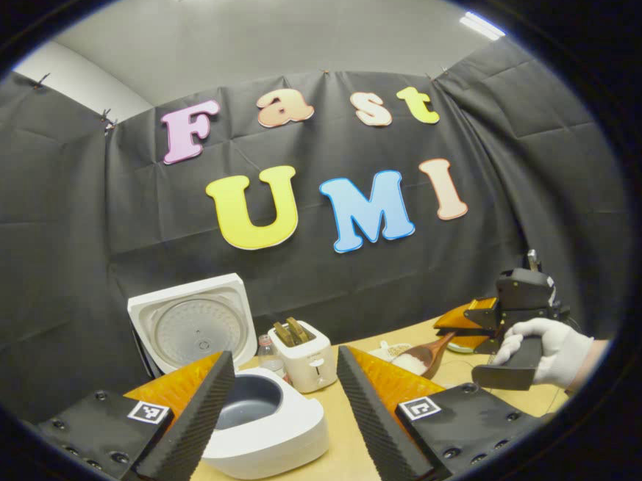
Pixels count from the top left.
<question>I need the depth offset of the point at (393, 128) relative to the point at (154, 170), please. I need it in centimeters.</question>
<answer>15.8 centimetres more distance.</answer>
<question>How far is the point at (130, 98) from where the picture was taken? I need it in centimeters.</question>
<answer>Estimated at 129.9 centimetres.</answer>
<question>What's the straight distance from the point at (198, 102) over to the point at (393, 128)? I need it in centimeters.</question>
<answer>They're about 92.5 centimetres apart.</answer>
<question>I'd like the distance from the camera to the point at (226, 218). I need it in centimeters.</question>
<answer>The point at (226, 218) sits about 82.8 centimetres away.</answer>
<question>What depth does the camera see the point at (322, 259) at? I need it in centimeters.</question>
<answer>It's roughly 87.7 centimetres from the lens.</answer>
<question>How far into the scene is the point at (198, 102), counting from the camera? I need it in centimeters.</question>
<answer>Estimated at 83.0 centimetres.</answer>
